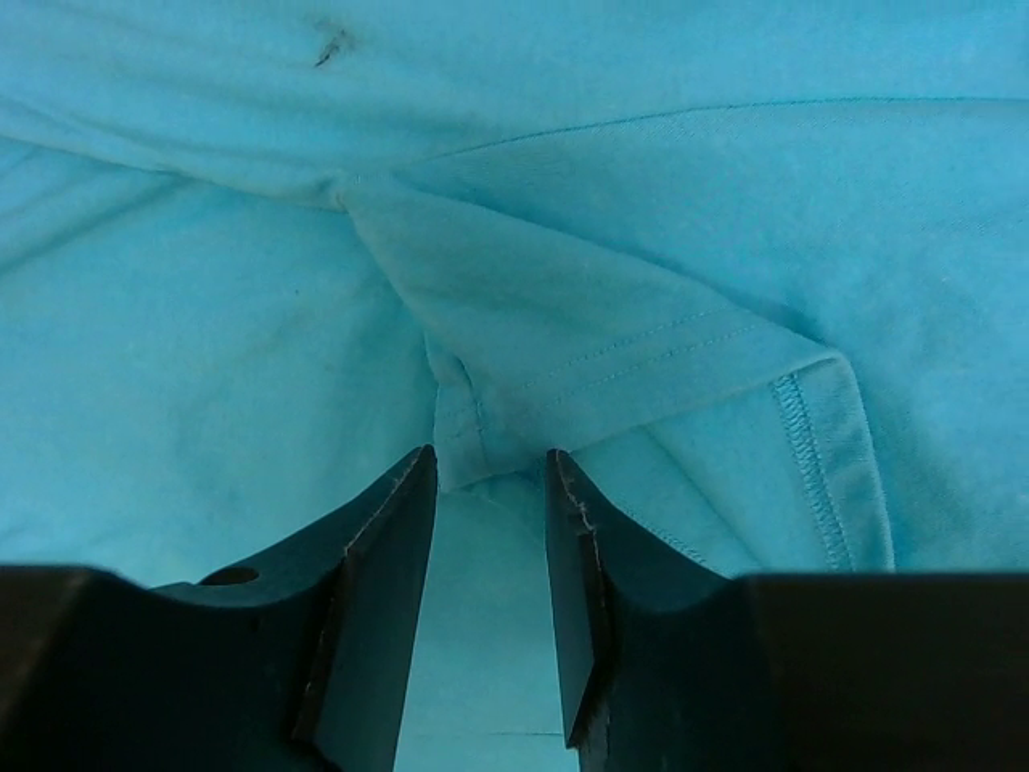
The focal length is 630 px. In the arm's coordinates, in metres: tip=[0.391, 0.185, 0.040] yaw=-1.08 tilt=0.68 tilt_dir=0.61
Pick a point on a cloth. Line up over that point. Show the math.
Cloth: pixel (698, 248)
Going straight down, the gripper lands at: (493, 453)
Gap right in the picture ~ 0.048 m
Gap up in the picture ~ 0.050 m
Picture right, in the arm's axes = (cos(yaw), sin(yaw)) = (cos(-1.08), sin(-1.08)) = (0.471, -0.882)
Picture up, in the arm's axes = (-sin(yaw), cos(yaw)) = (0.882, 0.471)
Move = gap right * picture right + gap up * picture up = 0.048 * (0.471, -0.882) + 0.050 * (0.882, 0.471) = (0.067, -0.019) m
Goal = tip + move = (0.391, 0.185) + (0.067, -0.019) = (0.458, 0.166) m
Length of the move = sqrt(0.067**2 + (-0.019)**2) = 0.070 m
Lined up before the move (within 0.02 m)? 0.070 >= 0.02, so no
